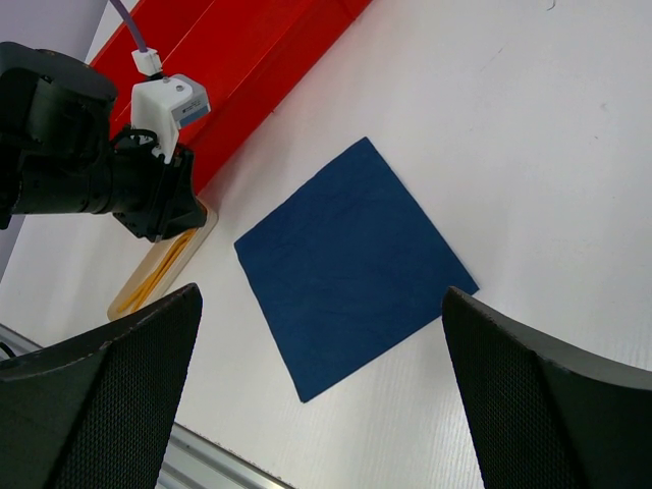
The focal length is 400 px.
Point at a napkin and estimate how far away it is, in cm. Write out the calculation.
Location: (351, 265)
Edge pixels: (265, 318), (423, 212)
Size in the image = √((423 − 265)² + (318 − 212)²) = 190 px
Actual size ≈ 19.8 cm
Depth = focal length × actual size ÷ size in the image = 400 × 19.8 ÷ 190 = 41.7 cm
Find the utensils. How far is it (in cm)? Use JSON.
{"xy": [158, 270], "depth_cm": 51.0}
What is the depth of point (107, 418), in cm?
8.6
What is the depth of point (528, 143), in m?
0.346
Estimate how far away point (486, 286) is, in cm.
33.4
